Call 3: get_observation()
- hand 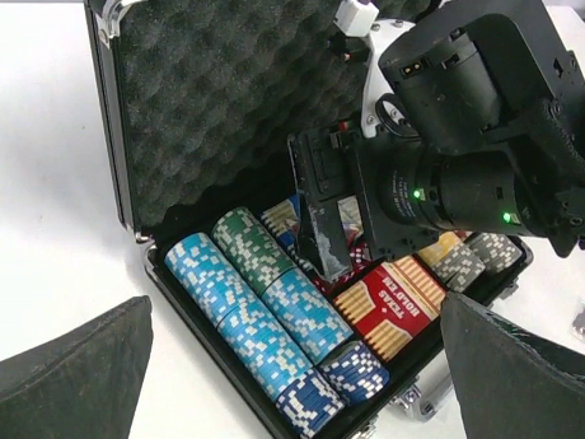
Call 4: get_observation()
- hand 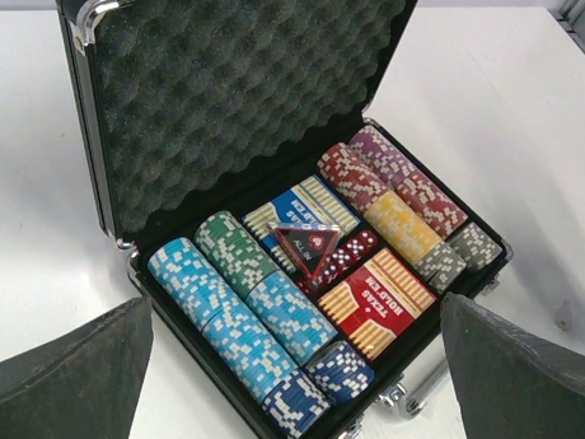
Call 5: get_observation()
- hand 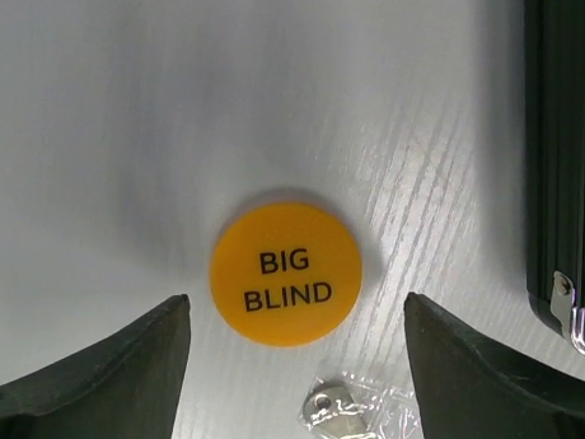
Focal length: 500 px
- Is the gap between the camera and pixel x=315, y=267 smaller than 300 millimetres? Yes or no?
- yes
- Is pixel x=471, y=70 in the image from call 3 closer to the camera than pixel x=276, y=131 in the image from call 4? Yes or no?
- yes
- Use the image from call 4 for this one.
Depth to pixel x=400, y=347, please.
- roughly 394 millimetres
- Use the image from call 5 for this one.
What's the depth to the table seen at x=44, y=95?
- roughly 138 millimetres
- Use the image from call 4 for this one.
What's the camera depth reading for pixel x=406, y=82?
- roughly 630 millimetres
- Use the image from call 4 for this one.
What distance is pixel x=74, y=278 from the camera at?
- roughly 397 millimetres
